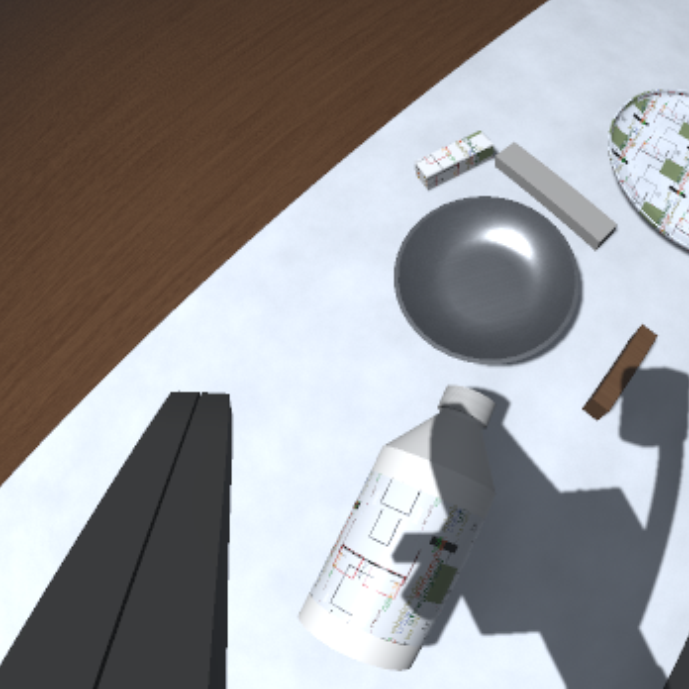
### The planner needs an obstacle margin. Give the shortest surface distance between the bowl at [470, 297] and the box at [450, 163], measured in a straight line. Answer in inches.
1.3 in

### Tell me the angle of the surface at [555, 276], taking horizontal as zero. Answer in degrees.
41°

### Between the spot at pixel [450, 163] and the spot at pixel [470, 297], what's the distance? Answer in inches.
4.1 in

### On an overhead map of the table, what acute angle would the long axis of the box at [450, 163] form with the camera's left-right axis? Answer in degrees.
26°

